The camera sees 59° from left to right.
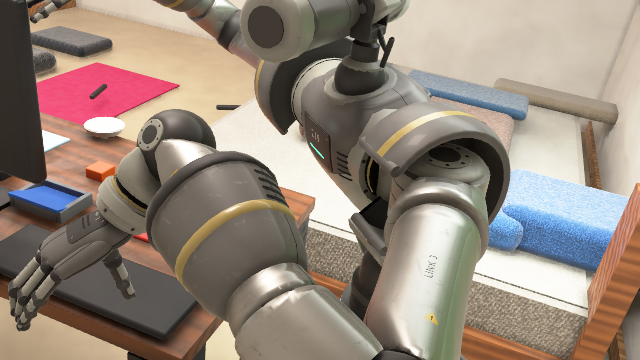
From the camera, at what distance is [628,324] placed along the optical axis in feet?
6.99

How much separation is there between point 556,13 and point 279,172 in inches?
109.14

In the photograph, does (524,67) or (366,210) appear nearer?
(366,210)

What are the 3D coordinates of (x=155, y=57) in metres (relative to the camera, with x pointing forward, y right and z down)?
(4.525, -1.314, -0.978)

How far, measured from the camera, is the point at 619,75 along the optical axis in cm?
374.9

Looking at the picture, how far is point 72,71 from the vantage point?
3978mm

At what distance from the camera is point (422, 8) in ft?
14.35

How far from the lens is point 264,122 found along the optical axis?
9.156ft

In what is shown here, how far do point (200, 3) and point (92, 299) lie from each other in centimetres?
59.7

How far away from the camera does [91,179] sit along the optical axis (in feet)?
4.58

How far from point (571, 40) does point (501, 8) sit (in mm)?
549

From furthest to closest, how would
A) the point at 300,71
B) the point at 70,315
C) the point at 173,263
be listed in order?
the point at 70,315
the point at 300,71
the point at 173,263

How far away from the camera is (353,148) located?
721 millimetres

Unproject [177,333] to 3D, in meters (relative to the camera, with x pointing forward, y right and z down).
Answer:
(0.991, -0.249, 0.268)

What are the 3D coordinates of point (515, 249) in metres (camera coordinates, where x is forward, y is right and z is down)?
(2.079, 0.717, 0.255)

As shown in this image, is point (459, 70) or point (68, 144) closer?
point (68, 144)

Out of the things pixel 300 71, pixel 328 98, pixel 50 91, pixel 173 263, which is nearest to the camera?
pixel 173 263

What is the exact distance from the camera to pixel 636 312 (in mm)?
2084

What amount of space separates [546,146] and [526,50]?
150.3cm

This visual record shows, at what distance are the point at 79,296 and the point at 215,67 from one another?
3693mm

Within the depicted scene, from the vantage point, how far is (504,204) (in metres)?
2.06

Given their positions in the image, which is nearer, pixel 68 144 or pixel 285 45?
pixel 285 45

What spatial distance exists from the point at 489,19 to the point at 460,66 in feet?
1.35
